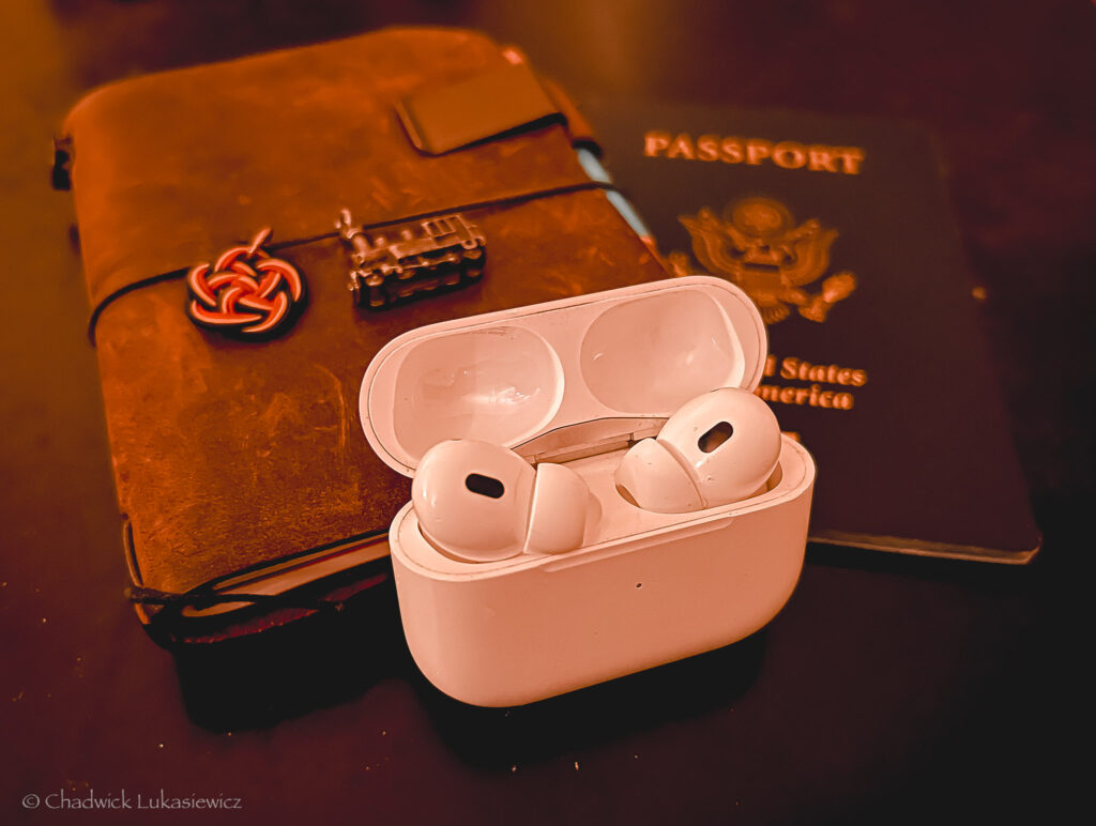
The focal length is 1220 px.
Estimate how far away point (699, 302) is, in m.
0.19
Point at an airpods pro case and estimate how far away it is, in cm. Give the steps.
Position in the image: (590, 430)
Endpoints: (557, 693), (609, 292)
Size in pixels = √((609 - 557)² + (693 - 292)²) = 404 px
Real size ≈ 6.0 cm
Depth = focal length × real size / size in pixels = 1220 × 6.0 / 404 = 18.1 cm
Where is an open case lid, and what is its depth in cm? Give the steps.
Position in the image: (562, 371)
Endpoints: (362, 411), (763, 329)
Size in pixels = √((763 - 362)² + (411 - 329)²) = 409 px
Real size ≈ 6.4 cm
Depth = focal length × real size / size in pixels = 1220 × 6.4 / 409 = 19.1 cm
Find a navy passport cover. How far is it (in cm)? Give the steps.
Position in the image: (843, 311)
Endpoints: (702, 107), (1008, 561)
Size in pixels = √((1008 - 702)² + (561 - 107)²) = 547 px
Real size ≈ 11.1 cm
Depth = focal length × real size / size in pixels = 1220 × 11.1 / 547 = 24.8 cm
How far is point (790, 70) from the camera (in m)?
0.31
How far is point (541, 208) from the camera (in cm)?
23.0
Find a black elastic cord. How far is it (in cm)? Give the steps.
Position in the image: (377, 225)
Endpoints: (92, 312), (613, 185)
Size in pixels = √((613 - 92)² + (312 - 185)²) = 536 px
Real size ≈ 10.2 cm
Depth = focal length × real size / size in pixels = 1220 × 10.2 / 536 = 23.2 cm
